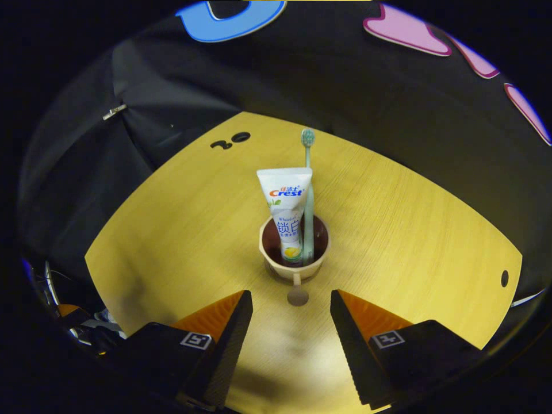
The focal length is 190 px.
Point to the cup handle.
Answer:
(297,279)

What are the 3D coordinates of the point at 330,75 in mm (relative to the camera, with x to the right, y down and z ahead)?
(87, -256, 228)

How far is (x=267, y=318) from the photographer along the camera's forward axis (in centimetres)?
23.9

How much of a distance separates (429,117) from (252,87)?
40.1cm

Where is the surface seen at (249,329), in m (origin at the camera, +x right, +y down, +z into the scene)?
(-0.046, 0.220, 0.231)

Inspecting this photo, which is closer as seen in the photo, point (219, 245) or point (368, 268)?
point (368, 268)

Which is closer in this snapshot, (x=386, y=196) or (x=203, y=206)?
(x=386, y=196)

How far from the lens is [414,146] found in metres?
0.264

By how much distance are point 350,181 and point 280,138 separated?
0.735ft

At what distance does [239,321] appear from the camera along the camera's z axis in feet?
0.318

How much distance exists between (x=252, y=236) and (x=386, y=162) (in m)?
0.349

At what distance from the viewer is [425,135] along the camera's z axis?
0.219 m

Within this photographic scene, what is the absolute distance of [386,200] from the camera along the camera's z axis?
1.037ft

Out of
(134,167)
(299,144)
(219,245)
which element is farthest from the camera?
(134,167)

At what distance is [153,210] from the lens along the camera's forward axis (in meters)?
0.405

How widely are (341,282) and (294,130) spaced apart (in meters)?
0.428

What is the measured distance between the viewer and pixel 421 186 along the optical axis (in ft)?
1.040

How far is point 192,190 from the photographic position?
1.342 feet
